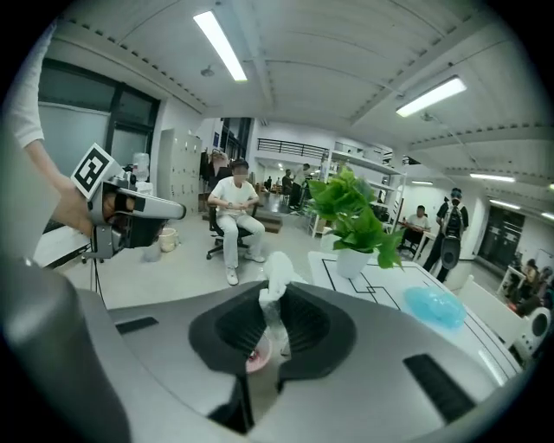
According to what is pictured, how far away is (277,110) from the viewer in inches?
103.02

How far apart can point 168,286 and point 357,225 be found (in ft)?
5.042

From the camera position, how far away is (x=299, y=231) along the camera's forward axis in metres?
3.044

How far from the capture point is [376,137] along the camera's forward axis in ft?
8.383

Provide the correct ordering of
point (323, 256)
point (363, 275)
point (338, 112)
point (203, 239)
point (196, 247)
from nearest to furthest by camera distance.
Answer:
point (363, 275)
point (323, 256)
point (196, 247)
point (203, 239)
point (338, 112)

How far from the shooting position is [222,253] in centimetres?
169.6

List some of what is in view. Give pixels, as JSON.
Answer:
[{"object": "crumpled tissue", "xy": [278, 271]}]

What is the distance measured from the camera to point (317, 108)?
2422 millimetres

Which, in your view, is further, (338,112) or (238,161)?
(338,112)

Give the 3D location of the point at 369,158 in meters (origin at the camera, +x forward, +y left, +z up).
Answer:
(2.338, -1.962, 1.297)

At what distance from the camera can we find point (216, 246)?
184.4cm

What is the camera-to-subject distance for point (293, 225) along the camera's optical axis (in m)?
3.346

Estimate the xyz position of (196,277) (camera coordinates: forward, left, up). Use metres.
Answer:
(1.166, 0.860, -0.614)

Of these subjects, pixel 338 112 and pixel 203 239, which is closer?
pixel 203 239

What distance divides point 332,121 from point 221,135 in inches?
145.05

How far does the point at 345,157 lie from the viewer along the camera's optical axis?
2404mm

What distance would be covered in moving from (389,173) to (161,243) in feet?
15.442

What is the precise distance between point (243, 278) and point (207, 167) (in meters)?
2.935
